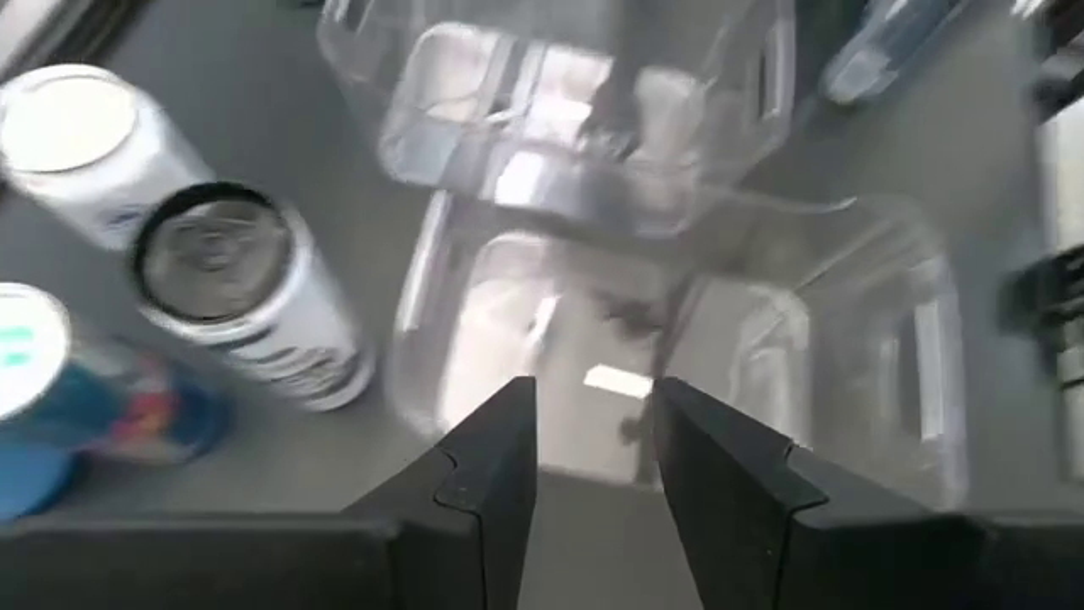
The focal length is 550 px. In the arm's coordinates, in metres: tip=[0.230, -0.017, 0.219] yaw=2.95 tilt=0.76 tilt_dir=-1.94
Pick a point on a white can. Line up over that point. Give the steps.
White can: at (99, 158)
Where the gripper would land: (502, 494)
Error right in the picture ≈ -0.184 m
Error up in the picture ≈ 0.123 m
Picture right, in the arm's axes = (cos(yaw), sin(yaw)) = (cos(2.95), sin(2.95)) = (-0.982, 0.190)
Picture up, in the arm's axes = (-sin(yaw), cos(yaw)) = (-0.190, -0.982)
Move = error right × picture right + error up × picture up = -0.184 × (-0.982, 0.190) + 0.123 × (-0.190, -0.982) = (0.157, -0.156) m
Goal = tip + move = (0.230, -0.017) + (0.157, -0.156) = (0.387, -0.173) m
Distance to move = √(0.157² + (-0.156)²) = 0.221 m
Lined up before the move (within 0.02 m)? 0.221 ≥ 0.02, so no
